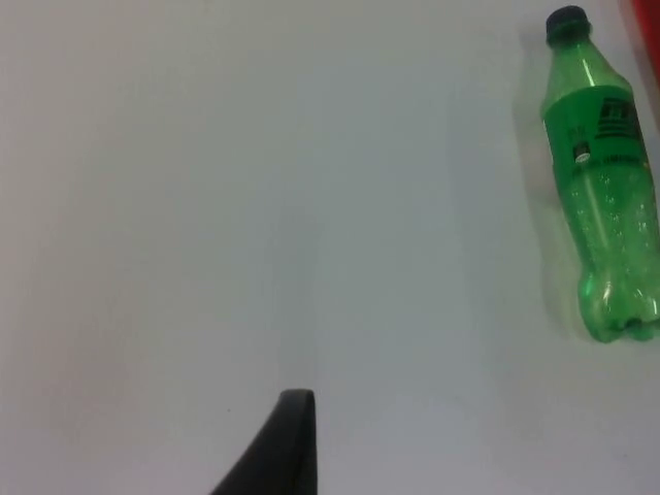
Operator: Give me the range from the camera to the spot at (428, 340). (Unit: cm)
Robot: 40.5 centimetres, roughly.
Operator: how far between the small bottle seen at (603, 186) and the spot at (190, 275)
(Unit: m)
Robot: Close to 0.267 metres.
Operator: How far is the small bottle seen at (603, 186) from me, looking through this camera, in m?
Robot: Looks like 0.394 metres.
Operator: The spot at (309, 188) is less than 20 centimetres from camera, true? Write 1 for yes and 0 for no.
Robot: 0
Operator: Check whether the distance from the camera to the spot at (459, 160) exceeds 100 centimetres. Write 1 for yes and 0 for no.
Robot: 0
